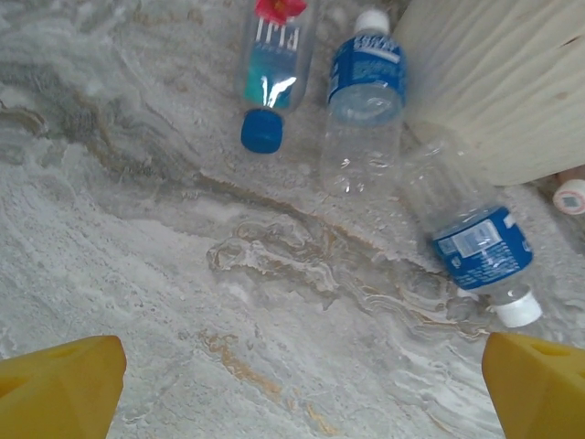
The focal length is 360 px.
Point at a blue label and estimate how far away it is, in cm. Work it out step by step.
Pixel: (490, 251)
Edge pixels: (448, 270), (522, 233)
Apparent size = sqrt((522 - 448)**2 + (270 - 233)**2) = 83 px
Actual size ~ 6.0 cm
Depth = focal length * actual size / apparent size = 360 * 6.0 / 83 = 26.0 cm
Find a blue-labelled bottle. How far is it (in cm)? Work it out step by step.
Pixel: (279, 37)
Edge pixels: (237, 68), (307, 79)
Apparent size = sqrt((307 - 237)**2 + (79 - 68)**2) = 71 px
Actual size ~ 5.3 cm
Depth = focal length * actual size / apparent size = 360 * 5.3 / 71 = 26.9 cm
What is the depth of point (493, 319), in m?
0.315
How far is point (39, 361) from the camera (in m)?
0.074
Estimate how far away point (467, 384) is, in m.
0.294
